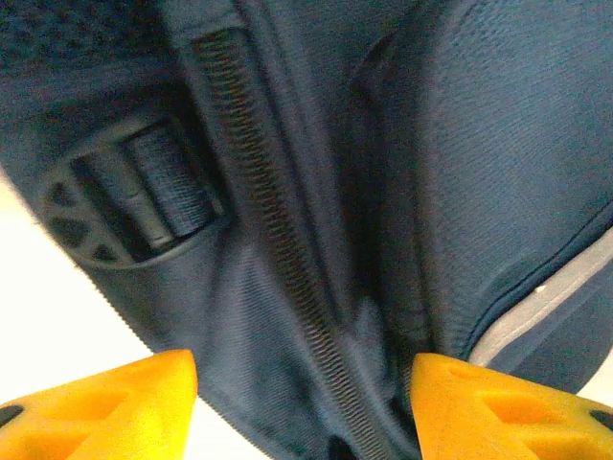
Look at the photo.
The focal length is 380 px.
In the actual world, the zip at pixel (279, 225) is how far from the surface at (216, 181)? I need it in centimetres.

1.9 cm

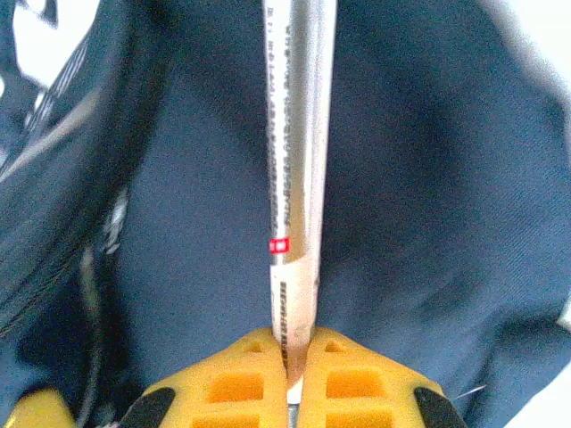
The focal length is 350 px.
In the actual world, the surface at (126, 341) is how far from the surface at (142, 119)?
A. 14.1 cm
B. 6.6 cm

A

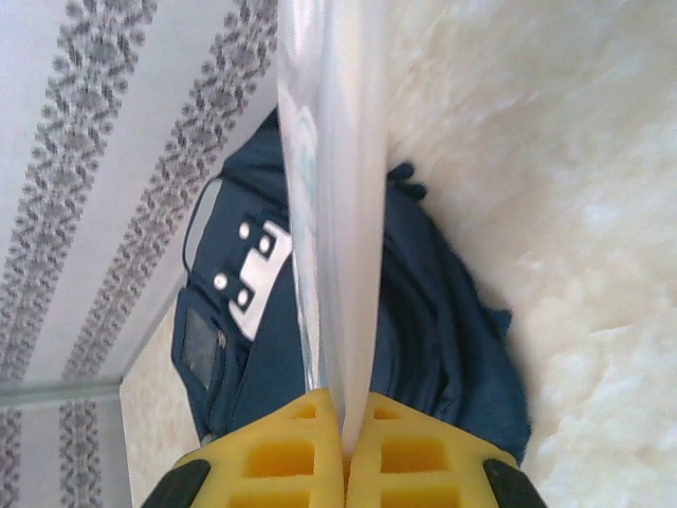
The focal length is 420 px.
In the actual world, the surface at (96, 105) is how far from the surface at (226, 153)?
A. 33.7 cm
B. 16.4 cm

B

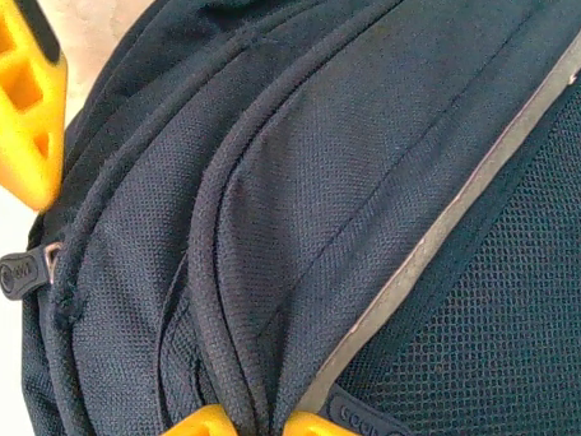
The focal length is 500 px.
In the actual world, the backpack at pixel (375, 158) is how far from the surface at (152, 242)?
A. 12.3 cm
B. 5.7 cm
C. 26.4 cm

B

